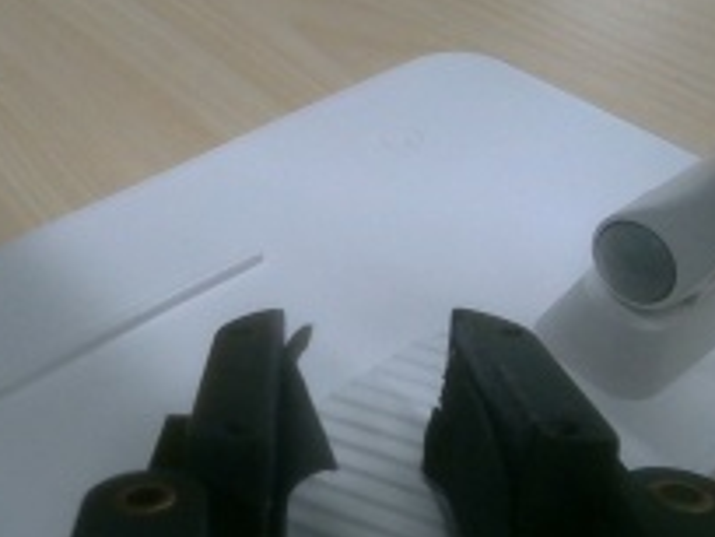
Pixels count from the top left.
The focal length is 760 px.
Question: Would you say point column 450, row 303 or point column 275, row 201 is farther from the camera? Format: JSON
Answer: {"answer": "point column 275, row 201"}

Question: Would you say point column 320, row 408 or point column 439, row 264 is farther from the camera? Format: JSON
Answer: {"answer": "point column 439, row 264"}

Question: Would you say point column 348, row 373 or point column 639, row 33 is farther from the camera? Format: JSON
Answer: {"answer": "point column 639, row 33"}

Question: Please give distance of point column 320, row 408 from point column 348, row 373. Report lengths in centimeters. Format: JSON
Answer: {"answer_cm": 1.5}

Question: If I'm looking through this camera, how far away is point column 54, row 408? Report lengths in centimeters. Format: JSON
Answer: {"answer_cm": 12.3}

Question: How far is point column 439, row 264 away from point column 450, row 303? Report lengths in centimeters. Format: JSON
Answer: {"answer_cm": 1.1}

